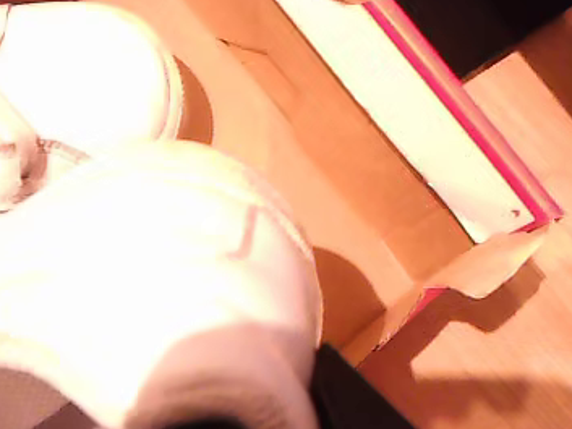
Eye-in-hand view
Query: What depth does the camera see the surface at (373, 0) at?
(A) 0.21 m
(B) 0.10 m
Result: A
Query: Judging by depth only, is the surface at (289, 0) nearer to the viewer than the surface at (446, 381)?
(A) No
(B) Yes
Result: B
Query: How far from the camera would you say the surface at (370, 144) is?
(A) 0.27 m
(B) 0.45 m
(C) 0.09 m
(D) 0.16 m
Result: A
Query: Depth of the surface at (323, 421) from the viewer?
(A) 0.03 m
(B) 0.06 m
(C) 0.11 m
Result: C
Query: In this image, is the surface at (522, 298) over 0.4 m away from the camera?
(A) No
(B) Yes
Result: A
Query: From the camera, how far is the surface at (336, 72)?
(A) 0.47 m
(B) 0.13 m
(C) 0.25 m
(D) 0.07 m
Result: C
